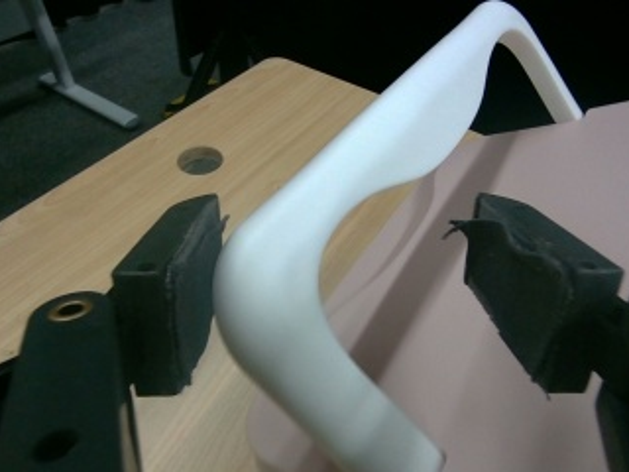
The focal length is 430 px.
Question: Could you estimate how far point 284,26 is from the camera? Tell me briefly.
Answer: The depth is 1252 mm.

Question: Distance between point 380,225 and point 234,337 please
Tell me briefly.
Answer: Estimated: 355 mm.

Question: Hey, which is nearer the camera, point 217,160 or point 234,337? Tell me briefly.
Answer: That would be point 234,337.

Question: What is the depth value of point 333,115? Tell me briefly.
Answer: It's roughly 552 mm from the lens.

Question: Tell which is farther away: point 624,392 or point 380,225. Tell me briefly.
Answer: That would be point 380,225.

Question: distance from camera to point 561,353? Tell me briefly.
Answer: The camera is 75 mm from point 561,353.

